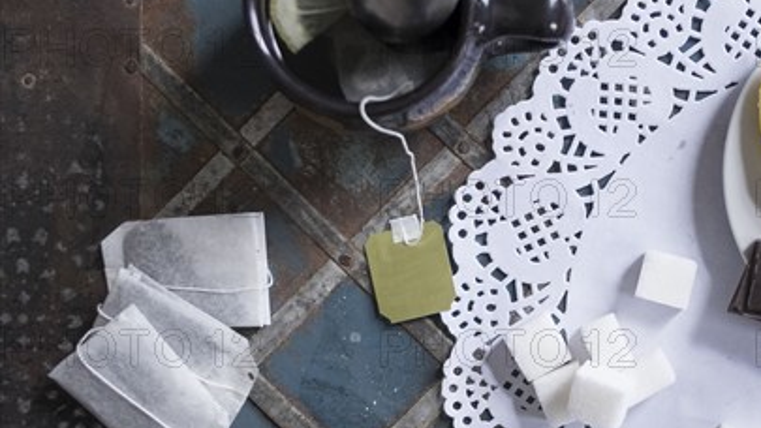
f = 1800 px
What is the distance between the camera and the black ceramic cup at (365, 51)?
approximately 61.0 cm
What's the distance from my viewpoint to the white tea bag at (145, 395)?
approximately 66.5 cm
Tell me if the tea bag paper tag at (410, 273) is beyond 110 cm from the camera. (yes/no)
no
